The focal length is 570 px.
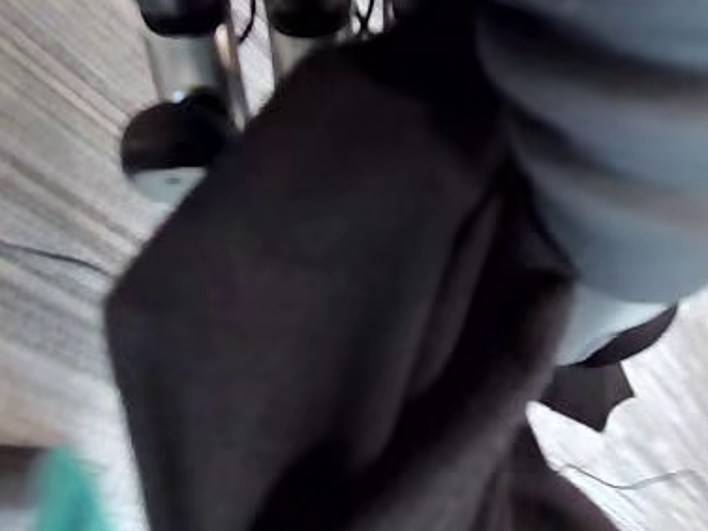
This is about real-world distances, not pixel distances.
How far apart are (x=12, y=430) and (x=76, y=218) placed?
20.4 cm

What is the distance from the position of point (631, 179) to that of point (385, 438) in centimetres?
4.3

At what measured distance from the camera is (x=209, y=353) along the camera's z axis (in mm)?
68

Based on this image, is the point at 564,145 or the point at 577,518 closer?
the point at 564,145

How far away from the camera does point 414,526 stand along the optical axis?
7.4 centimetres

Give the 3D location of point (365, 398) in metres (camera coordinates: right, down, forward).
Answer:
(0.002, 0.016, 0.072)

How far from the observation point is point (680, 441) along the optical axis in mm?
1648

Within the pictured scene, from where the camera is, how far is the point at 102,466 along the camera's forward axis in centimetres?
62.1

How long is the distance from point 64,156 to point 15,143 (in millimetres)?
40

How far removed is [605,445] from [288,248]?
4.698 ft

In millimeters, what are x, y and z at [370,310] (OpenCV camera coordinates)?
(2, 6, 71)

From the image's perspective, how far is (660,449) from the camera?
1.536 meters

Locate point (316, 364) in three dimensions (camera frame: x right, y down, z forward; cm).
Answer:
(-0.4, 1.2, 7.1)

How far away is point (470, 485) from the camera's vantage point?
0.077 m

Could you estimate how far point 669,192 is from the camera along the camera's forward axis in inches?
2.35

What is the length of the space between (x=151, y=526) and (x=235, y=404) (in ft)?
0.062

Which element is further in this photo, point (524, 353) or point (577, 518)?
point (577, 518)

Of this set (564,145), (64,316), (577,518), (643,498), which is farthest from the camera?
(643,498)

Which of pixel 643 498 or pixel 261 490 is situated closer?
pixel 261 490

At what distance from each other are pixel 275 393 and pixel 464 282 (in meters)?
0.028

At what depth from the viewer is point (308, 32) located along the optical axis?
0.401ft

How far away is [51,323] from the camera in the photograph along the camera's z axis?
57.2 centimetres

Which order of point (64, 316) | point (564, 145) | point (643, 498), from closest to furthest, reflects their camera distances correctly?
1. point (564, 145)
2. point (64, 316)
3. point (643, 498)
